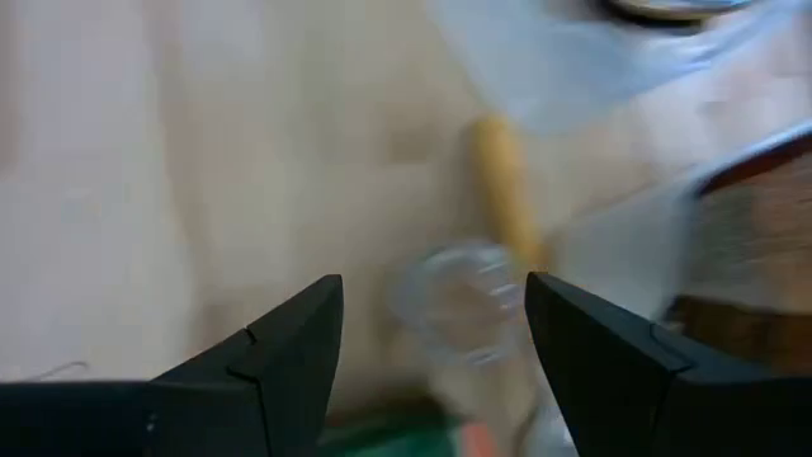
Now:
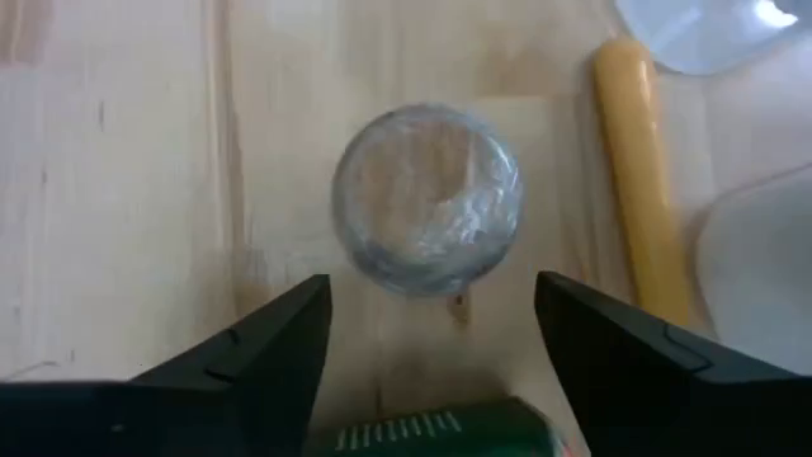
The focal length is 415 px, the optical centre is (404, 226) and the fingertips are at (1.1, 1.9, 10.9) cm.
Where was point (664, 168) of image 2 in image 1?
[528, 207]
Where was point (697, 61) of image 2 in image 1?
[548, 125]
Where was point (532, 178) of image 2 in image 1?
[428, 222]
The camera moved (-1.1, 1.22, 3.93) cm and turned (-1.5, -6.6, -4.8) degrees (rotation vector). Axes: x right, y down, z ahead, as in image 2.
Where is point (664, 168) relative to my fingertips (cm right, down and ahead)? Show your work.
In image 1: (528, 207)
Lens distortion: small
Without the rotation = (528, 207) rotated by (1.5, 6.6, 4.8) degrees = (584, 208)
Shift in x = 584 - 664 = -80 px
Pixels from centre = 584 - 404 = 180 px
Depth = (focal length * move right - pixels from centre * move ahead) / shift = (415 * (-1.1) - 180 * 3.93) / (-80) = (-456.5 - 707.4) / (-80) = -1163.9 / (-80) = 14.5 cm
Right of the camera = (x - centre x) * depth / focal length = (664 - 404) * 14.5 / 415 = 9.1 cm
Down from the camera = (y - centre y) * depth / focal length = (168 - 226) * 14.5 / 415 = -2.0 cm
From the fingertips = (right, down, depth) - fingertips = (9.1, -2.0, 14.5) - (1.1, 1.9, 10.9) = (8.0, -3.9, 3.6) cm
Between the fingers? no
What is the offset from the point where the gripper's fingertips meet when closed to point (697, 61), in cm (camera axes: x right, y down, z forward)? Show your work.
In image 1: (548, 125)
Lens distortion: small
Without the rotation = (548, 125) rotated by (1.5, 6.6, 4.8) degrees = (614, 123)
Shift in x = 614 - 697 = -83 px
Pixels from centre = 614 - 404 = 210 px
Depth = (focal length * move right - pixels from centre * move ahead) / shift = (415 * (-1.1) - 210 * 3.93) / (-83) = (-456.5 - 825.3) / (-83) = -1281.8 / (-83) = 15.4 cm
Right of the camera = (x - centre x) * depth / focal length = (697 - 404) * 15.4 / 415 = 10.9 cm
Down from the camera = (y - centre y) * depth / focal length = (61 - 226) * 15.4 / 415 = -6.1 cm
From the fingertips = (right, down, depth) - fingertips = (10.9, -6.1, 15.4) - (1.1, 1.9, 10.9) = (9.8, -8.0, 4.5) cm
Between the fingers? no
